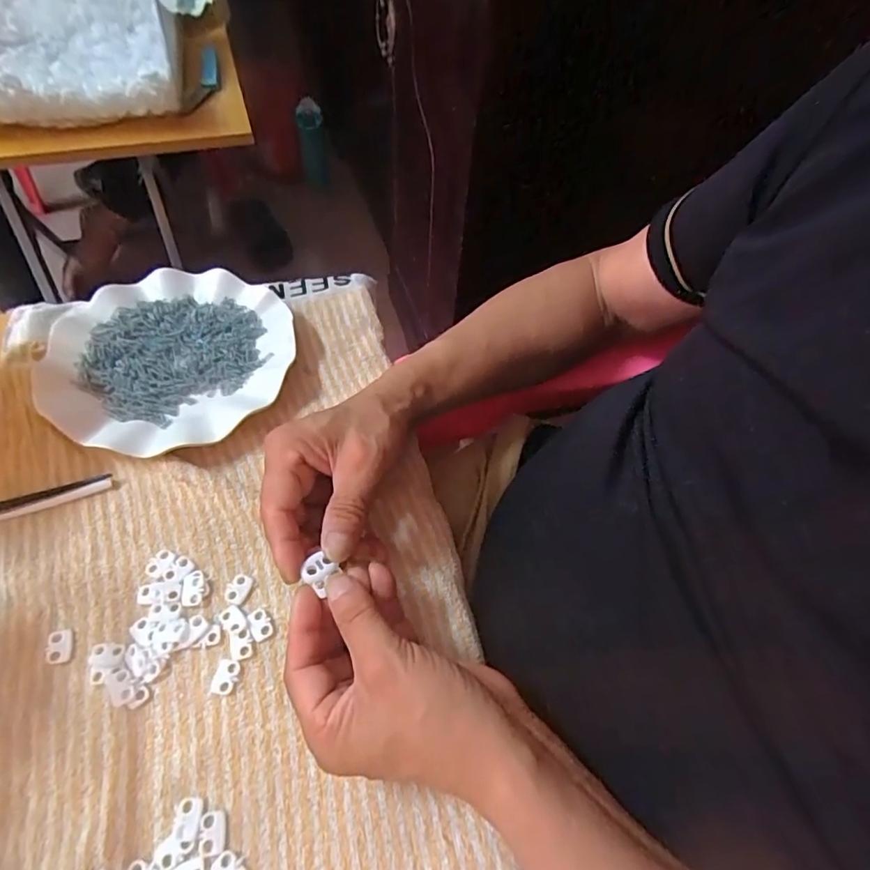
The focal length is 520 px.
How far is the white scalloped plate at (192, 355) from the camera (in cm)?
41.4
